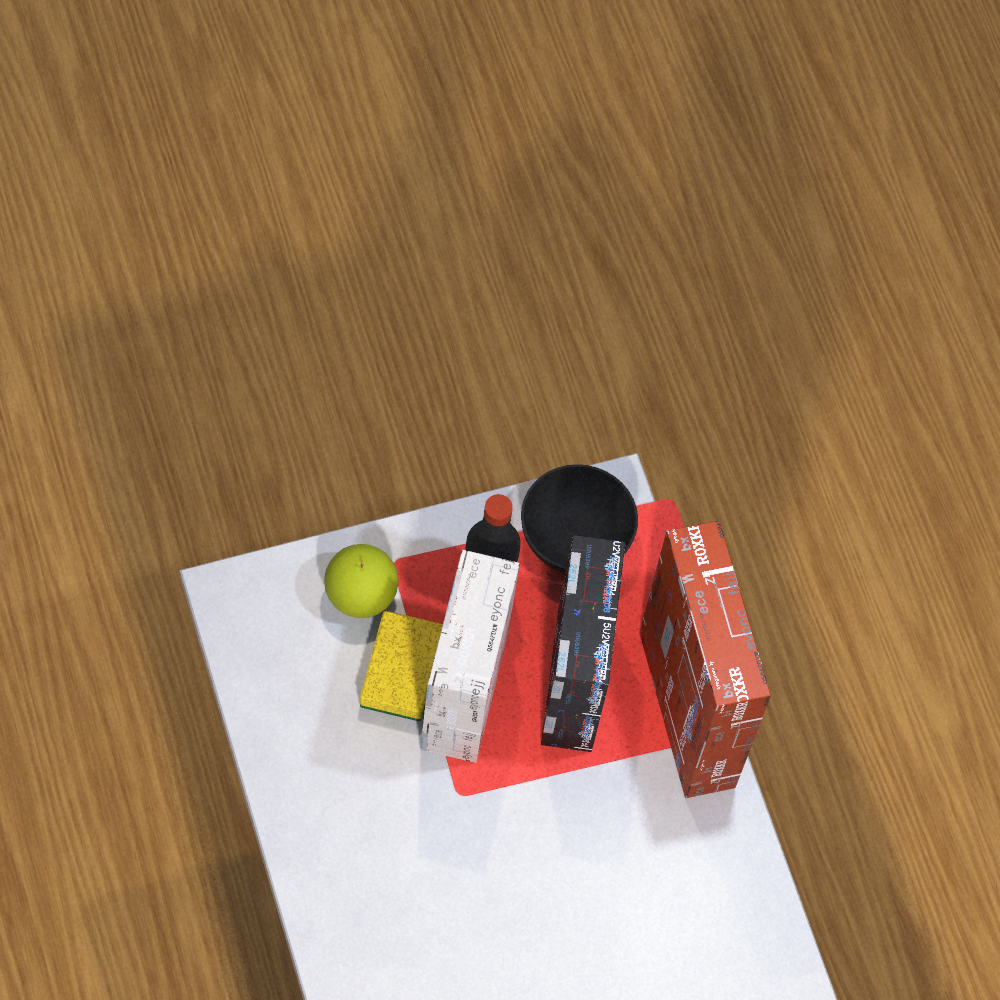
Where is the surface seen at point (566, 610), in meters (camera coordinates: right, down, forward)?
(0.071, 0.118, 3.257)

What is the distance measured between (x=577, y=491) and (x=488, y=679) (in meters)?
0.373

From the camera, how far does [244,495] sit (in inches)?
164.54

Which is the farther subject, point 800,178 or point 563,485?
point 800,178

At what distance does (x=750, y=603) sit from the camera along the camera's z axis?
13.639 feet

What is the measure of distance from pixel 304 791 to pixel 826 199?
1.483 meters

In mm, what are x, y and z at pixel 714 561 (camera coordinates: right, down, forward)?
(225, 65, 3210)

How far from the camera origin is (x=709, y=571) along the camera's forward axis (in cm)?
320.4

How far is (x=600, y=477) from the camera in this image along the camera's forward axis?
3.505 meters

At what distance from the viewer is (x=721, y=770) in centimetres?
333.2

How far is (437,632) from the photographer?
342.5 cm

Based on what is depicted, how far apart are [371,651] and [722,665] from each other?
18.56 inches

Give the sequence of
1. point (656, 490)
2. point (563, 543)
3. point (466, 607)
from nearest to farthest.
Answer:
point (466, 607)
point (563, 543)
point (656, 490)

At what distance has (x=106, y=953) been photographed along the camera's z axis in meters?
3.892

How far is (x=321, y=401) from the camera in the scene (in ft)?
13.938

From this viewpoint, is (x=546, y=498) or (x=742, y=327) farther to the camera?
(x=742, y=327)

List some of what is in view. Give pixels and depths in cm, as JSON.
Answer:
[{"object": "bowl", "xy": [576, 511], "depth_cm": 352.8}, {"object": "box", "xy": [703, 659], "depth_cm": 316.2}]

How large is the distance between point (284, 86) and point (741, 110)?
2.204 feet
